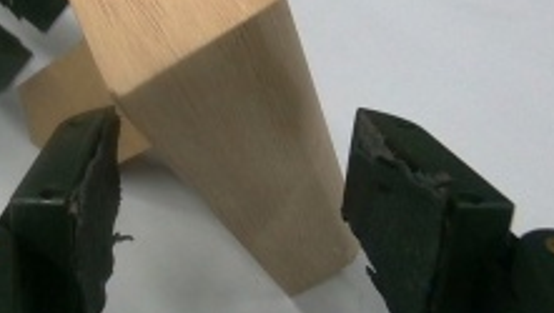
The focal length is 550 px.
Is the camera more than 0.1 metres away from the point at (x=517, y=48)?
yes

